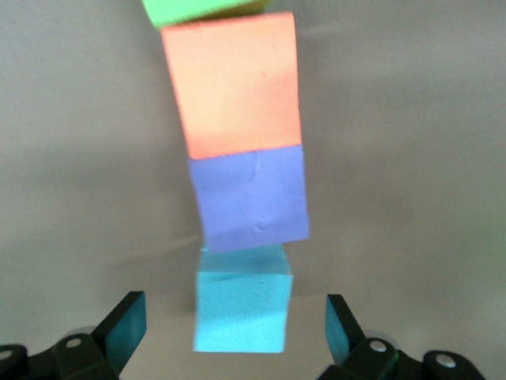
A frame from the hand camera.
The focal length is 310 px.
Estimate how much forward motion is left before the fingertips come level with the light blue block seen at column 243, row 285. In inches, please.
1.0 inches.
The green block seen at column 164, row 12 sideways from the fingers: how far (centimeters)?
About 2.8 centimeters to the left.
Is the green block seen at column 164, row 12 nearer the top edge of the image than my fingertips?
Yes.
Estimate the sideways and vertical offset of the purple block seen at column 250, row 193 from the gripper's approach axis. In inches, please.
Move the gripper 0.3 inches to the right and 2.4 inches up.
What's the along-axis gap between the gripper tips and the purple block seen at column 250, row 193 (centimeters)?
1.1 centimeters in the pointing direction.
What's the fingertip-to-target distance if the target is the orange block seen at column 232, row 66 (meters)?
The orange block seen at column 232, row 66 is 0.123 meters away.
